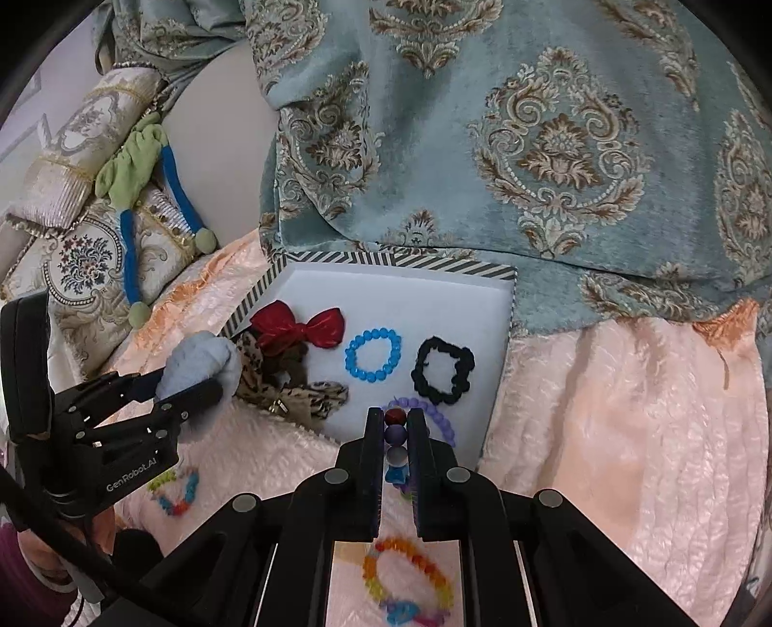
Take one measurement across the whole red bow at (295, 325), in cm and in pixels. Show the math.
Real size: about 10.0 cm
Endpoints: (256, 331), (344, 318)
Apparent size = sqrt((344 - 256)^2 + (331 - 318)^2) = 89 px
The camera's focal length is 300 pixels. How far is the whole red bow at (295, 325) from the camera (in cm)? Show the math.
Distance = focal length * real size / apparent size = 300 * 10.0 / 89 = 33.7 cm
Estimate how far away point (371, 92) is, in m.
0.270
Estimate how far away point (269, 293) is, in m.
0.401
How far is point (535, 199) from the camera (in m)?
0.280
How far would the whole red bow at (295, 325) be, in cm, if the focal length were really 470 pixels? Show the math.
Distance = focal length * real size / apparent size = 470 * 10.0 / 89 = 52.8 cm
